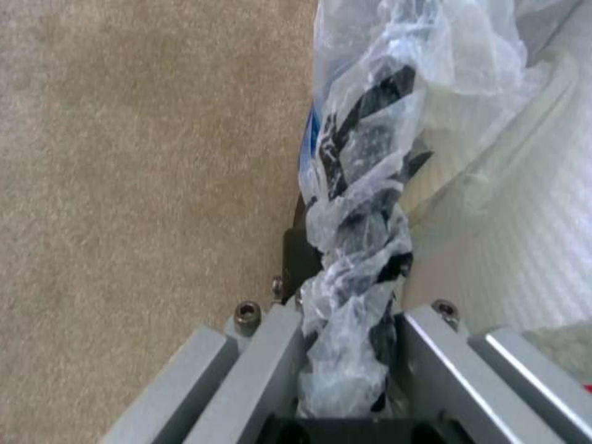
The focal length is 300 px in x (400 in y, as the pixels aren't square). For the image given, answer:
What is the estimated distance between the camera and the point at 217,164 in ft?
1.214

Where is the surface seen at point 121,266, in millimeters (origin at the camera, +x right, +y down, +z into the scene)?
(-194, 35, 333)

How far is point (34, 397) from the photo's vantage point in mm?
300

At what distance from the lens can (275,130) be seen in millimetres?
390

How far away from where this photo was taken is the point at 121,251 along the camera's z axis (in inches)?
13.19

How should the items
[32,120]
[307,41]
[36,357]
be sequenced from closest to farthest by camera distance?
[36,357] < [32,120] < [307,41]

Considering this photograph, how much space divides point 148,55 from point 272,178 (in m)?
0.193

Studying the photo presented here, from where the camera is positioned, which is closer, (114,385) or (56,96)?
(114,385)

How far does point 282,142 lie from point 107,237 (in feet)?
0.724

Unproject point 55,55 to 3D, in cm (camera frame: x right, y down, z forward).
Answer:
(-28.3, -15.0, 35.1)

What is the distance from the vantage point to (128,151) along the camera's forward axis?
352mm

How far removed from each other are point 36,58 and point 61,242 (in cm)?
16.8

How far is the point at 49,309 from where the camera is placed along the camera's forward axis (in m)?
0.313

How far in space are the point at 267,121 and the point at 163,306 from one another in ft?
0.691

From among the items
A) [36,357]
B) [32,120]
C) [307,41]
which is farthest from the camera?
[307,41]

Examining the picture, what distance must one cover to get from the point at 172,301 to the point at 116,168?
0.133m

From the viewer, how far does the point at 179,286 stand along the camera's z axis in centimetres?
34.1

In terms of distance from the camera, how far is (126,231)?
0.339 metres

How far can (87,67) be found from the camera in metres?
0.356

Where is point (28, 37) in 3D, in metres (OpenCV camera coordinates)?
(-0.313, -0.165, 0.349)

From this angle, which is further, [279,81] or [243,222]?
[279,81]

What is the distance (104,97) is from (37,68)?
0.076m
